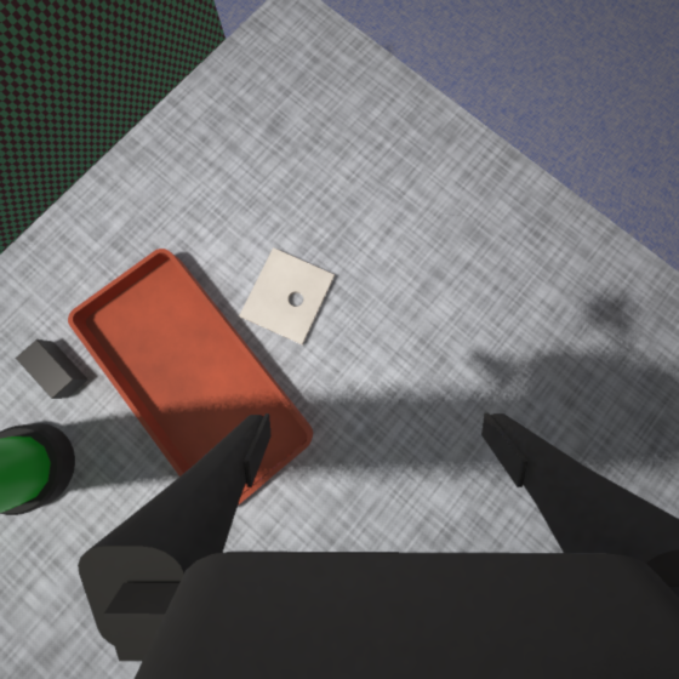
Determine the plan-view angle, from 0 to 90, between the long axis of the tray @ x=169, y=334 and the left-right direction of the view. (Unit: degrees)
51
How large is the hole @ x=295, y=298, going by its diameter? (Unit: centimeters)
1.8
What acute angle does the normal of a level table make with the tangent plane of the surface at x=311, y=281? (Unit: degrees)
90
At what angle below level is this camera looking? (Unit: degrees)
83
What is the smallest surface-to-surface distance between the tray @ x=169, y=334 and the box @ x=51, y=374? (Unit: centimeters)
2.9
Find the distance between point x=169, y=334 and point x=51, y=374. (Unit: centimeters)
12.2
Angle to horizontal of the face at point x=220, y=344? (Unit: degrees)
0
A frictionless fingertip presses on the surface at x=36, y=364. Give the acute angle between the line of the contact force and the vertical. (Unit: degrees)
0
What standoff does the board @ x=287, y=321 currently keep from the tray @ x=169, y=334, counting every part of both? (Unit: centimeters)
1.4
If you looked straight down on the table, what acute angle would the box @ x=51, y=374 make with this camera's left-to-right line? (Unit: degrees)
45
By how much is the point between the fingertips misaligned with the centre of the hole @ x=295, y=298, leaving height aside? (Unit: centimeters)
12.4
